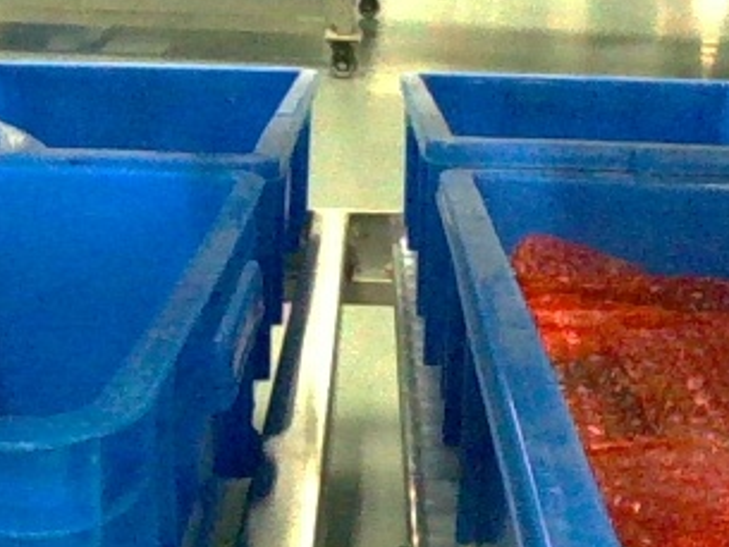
The range from the camera to point (x=39, y=80) is 0.994 m.
The range from the camera to point (x=706, y=545) is 0.325 m.
The range from the camera to point (x=211, y=185) is 0.538 m.
The range from the camera to point (x=522, y=390) is 0.281 m.
The range from the camera to point (x=694, y=476) is 0.361 m.
The range from the camera to point (x=34, y=455) is 0.235 m.
The z-distance from the camera to point (x=197, y=261) is 0.380 m.
